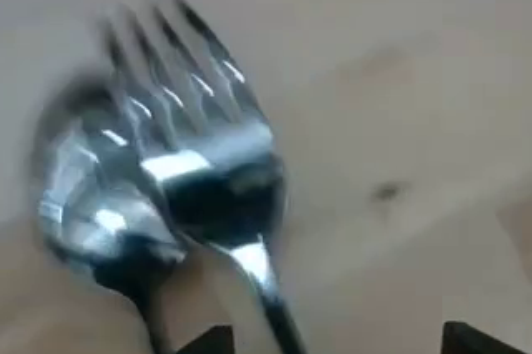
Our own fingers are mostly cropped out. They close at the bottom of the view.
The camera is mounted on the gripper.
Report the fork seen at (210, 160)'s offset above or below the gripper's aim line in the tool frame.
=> up: 34 millimeters
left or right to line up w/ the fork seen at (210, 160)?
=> left
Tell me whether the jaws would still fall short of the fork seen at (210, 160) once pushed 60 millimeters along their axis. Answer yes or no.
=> no
